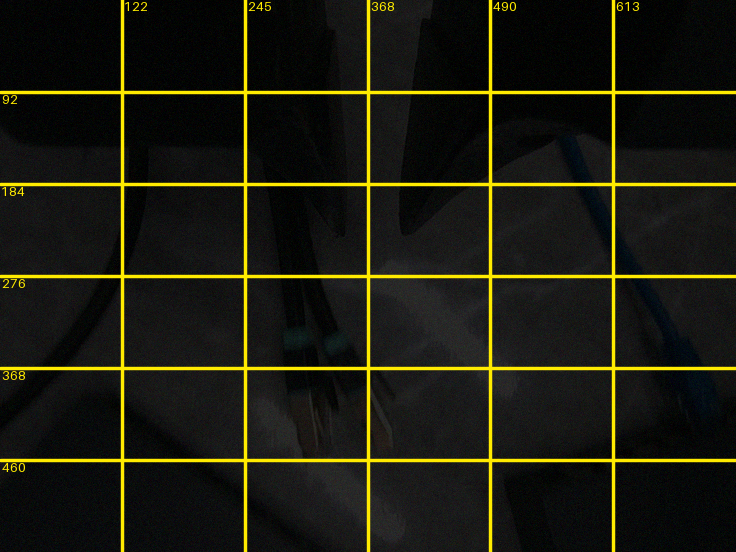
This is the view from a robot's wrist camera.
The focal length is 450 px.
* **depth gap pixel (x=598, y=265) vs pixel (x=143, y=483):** 7 centimeters.
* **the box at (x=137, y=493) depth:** 12 centimeters.
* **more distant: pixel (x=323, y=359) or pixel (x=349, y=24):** Pixel (x=349, y=24).
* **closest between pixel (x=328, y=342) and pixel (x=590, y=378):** Pixel (x=328, y=342).
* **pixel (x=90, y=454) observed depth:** 12 centimeters.
